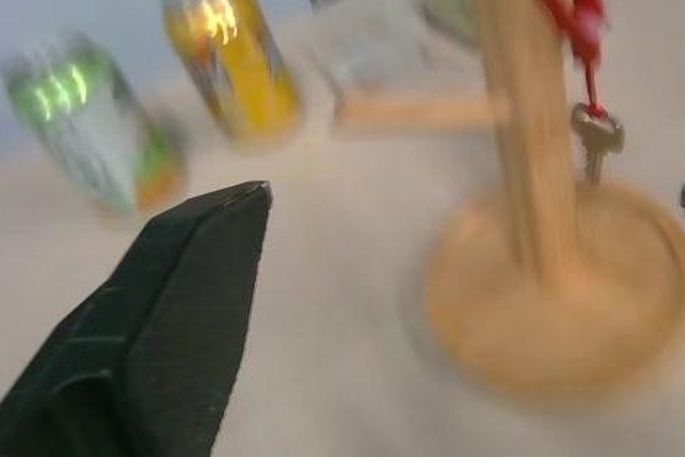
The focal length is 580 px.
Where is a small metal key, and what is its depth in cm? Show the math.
Position in the image: (597, 138)
Edge pixels: (581, 145), (624, 132)
Size in pixels = sqrt((624 - 581)^2 + (145 - 132)^2) = 45 px
Real size: about 1.7 cm
Depth = focal length * real size / size in pixels = 580 * 1.7 / 45 = 21.9 cm
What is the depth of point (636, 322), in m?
0.244
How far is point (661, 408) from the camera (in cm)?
22.6
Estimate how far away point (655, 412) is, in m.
0.225
